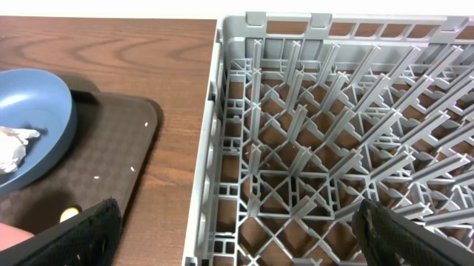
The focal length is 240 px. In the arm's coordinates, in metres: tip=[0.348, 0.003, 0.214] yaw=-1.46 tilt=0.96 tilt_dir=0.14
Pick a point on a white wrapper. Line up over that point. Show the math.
White wrapper: at (13, 137)
Where the gripper would land: (241, 254)
Gap right in the picture ≈ -0.313 m
Gap up in the picture ≈ 0.140 m
Picture right, in the arm's axes = (cos(yaw), sin(yaw)) = (cos(-1.46), sin(-1.46)) = (0.111, -0.994)
Picture up, in the arm's axes = (-sin(yaw), cos(yaw)) = (0.994, 0.111)
Move = gap right × picture right + gap up × picture up = -0.313 × (0.111, -0.994) + 0.140 × (0.994, 0.111) = (0.104, 0.327) m
Goal = tip + move = (0.348, 0.003) + (0.104, 0.327) = (0.452, 0.330) m
Distance to move = √(0.104² + 0.327²) = 0.343 m
Lined up already (within 0.02 m)? 0.343 ≥ 0.02, so no
